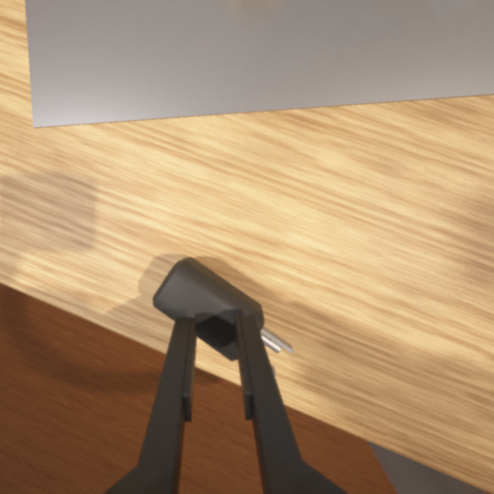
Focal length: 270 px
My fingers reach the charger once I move 0.001 meters left, 0.004 meters up and 0.008 meters forward.
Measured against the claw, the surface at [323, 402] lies right.
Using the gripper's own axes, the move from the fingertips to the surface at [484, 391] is 0.129 meters right, 0.043 meters down and 0.007 meters forward.
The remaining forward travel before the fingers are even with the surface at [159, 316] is 0.034 meters.
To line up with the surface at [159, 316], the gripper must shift left.
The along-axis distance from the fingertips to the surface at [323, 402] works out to 0.012 meters.
